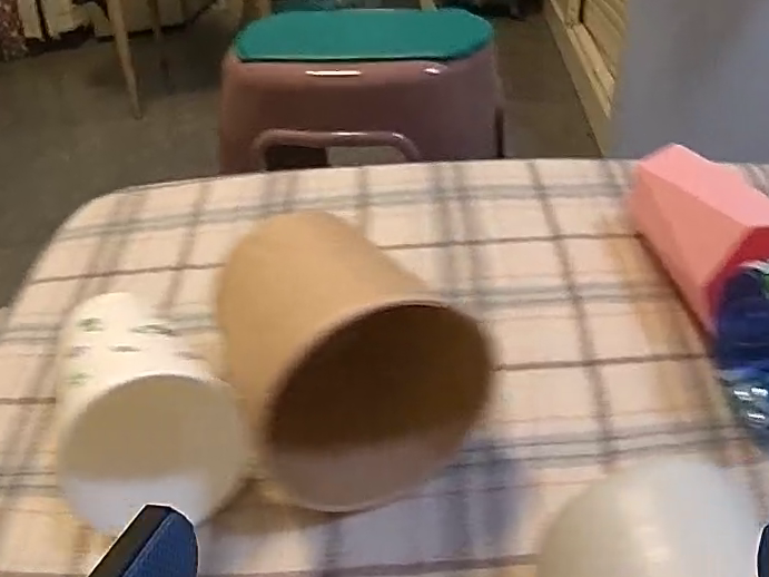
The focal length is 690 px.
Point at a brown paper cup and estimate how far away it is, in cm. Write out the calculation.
Location: (355, 373)
Edges: (218, 284), (448, 458)
Size in pixels = sqrt((448 - 218)^2 + (458 - 284)^2) = 288 px
Real size ≈ 11.0 cm
Distance = focal length * real size / size in pixels = 690 * 11.0 / 288 = 26.4 cm
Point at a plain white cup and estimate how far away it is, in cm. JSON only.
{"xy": [151, 429], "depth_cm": 20.8}
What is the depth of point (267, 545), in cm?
23.2
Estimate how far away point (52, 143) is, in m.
1.62
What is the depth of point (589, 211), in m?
0.39
